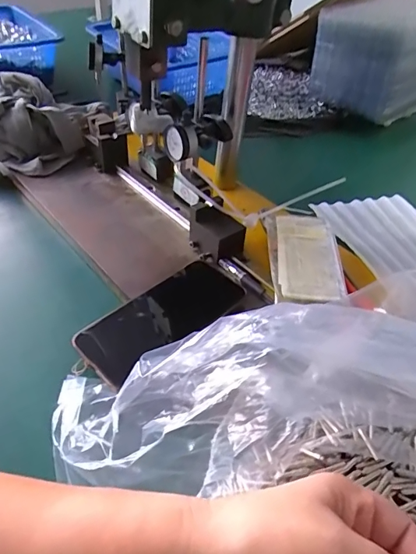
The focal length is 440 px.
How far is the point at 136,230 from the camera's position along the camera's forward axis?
0.510m

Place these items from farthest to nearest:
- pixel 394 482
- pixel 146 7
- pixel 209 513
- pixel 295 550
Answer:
1. pixel 146 7
2. pixel 394 482
3. pixel 209 513
4. pixel 295 550

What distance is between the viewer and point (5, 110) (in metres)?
0.603

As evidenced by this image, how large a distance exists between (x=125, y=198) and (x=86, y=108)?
209 millimetres

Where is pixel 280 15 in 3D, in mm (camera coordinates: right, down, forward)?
(77, -278, 463)

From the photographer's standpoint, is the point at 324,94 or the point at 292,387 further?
the point at 324,94

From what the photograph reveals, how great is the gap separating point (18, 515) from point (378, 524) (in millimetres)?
197

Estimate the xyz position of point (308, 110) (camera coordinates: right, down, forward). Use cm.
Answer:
(18.7, -31.1, 81.6)

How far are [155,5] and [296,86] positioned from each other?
0.565m

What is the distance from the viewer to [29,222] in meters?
0.568

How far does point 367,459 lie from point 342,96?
672 millimetres

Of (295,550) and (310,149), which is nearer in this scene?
(295,550)

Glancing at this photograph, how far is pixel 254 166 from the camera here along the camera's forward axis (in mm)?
757

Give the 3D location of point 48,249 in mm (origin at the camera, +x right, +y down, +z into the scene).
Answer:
(-190, -33, 520)

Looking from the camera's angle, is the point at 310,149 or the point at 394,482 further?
the point at 310,149

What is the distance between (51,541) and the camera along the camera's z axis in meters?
0.227

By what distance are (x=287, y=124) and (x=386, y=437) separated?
0.588 metres

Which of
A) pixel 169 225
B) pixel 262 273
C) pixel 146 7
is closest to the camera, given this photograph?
pixel 146 7

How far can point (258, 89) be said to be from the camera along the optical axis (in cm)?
84.6

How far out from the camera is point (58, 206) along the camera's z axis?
548 mm

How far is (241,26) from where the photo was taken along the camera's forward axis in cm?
43.1

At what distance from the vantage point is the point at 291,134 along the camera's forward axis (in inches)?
29.81

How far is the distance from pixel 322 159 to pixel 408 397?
19.87 inches
